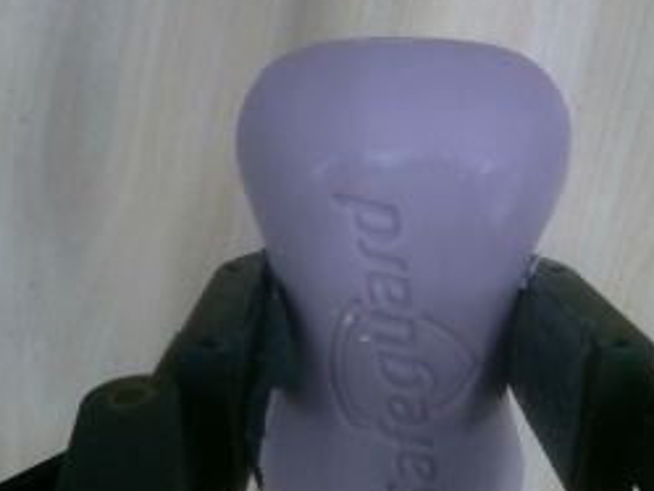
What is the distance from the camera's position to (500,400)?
89 mm

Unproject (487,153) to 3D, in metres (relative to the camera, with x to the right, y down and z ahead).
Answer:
(0.020, -0.011, 0.070)

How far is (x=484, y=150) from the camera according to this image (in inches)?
2.77

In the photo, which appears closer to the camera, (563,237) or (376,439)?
(376,439)

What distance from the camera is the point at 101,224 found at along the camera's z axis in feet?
0.600

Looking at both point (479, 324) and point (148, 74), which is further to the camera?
point (148, 74)

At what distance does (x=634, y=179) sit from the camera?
186mm

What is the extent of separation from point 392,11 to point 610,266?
0.360 feet

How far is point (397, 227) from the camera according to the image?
73 mm

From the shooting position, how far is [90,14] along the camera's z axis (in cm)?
17.6

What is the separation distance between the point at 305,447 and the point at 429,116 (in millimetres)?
56

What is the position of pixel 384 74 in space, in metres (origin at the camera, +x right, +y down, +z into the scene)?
(0.007, -0.021, 0.072)

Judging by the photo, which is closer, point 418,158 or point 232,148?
point 418,158

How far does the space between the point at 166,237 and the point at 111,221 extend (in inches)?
0.71

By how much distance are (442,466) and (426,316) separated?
28 mm

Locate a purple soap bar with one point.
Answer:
(400, 298)

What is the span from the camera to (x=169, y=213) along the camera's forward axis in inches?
7.21

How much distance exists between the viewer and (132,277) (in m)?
0.185
